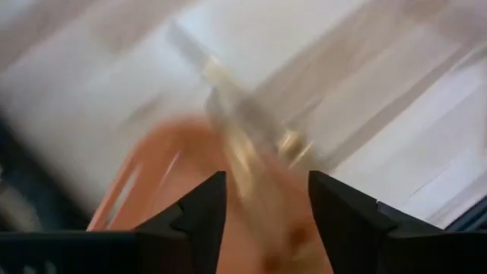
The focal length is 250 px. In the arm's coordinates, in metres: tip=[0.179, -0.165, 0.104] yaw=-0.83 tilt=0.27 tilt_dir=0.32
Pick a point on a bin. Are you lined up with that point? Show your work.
Bin: pixel (153, 183)
Going straight down, the gripper lands at: (243, 148)
Gap right in the picture ≈ -0.079 m
Gap up in the picture ≈ -0.029 m
Picture right, in the arm's axes = (cos(yaw), sin(yaw)) = (cos(-0.83), sin(-0.83)) = (0.675, -0.738)
Picture up, in the arm's axes = (-sin(yaw), cos(yaw)) = (0.738, 0.675)
Move = gap right × picture right + gap up × picture up = -0.079 × (0.675, -0.738) + (-0.029) × (0.738, 0.675) = (-0.075, 0.039) m
New position = tip + move = (0.179, -0.165) + (-0.075, 0.039) = (0.104, -0.126) m
Distance to move = √((-0.075)² + 0.039²) = 0.085 m
Lined up (within 0.02 m)? 0.085 ≥ 0.02, so no
